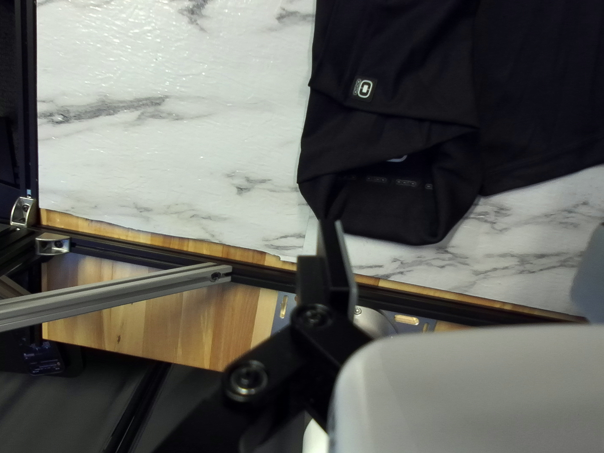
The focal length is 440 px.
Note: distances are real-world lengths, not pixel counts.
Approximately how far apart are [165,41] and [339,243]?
38.4cm

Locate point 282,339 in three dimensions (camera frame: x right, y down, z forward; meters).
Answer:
(-0.005, 0.027, 0.106)

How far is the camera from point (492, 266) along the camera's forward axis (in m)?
0.497

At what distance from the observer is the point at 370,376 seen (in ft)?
0.242

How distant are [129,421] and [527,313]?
730 millimetres

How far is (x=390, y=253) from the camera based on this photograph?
1.627ft

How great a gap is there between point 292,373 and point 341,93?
14.29 inches

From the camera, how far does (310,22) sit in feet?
1.388

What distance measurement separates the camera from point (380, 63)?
41.4 cm

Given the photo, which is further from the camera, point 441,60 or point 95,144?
point 95,144

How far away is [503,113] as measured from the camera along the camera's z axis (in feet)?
1.450

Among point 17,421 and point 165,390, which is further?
point 165,390

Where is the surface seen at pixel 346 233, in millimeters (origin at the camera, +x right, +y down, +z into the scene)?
(48, 7, 489)

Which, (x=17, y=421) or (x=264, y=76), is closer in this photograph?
(x=264, y=76)

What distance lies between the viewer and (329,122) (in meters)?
0.439

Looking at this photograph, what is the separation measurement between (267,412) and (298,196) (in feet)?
1.280

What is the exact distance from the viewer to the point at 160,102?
1.475ft

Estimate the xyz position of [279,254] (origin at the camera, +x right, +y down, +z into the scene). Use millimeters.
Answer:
(-25, 32, 500)

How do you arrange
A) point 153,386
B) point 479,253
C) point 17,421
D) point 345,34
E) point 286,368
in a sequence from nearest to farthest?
point 286,368
point 345,34
point 479,253
point 17,421
point 153,386

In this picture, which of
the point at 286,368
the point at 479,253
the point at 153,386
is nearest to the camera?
the point at 286,368

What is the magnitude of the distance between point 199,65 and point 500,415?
437 mm

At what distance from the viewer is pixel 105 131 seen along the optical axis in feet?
1.510

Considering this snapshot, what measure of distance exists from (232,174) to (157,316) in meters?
0.209
